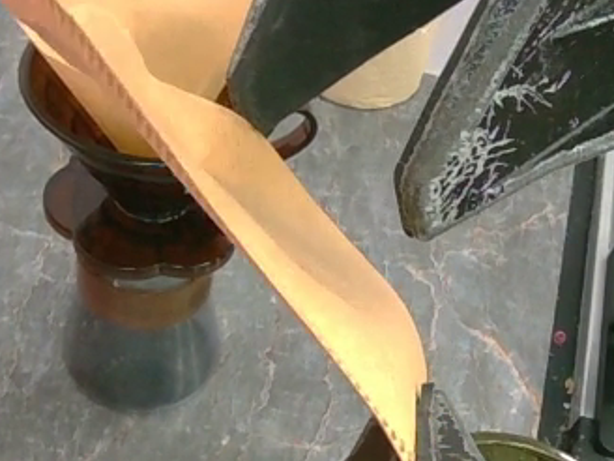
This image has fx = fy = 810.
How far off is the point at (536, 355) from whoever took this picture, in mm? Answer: 560 millimetres
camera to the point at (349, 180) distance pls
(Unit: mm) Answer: 646 millimetres
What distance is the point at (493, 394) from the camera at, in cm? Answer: 53.1 centimetres
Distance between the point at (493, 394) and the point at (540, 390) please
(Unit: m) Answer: 0.037 metres
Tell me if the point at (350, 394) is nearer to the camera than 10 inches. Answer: no
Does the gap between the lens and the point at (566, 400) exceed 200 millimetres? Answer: yes
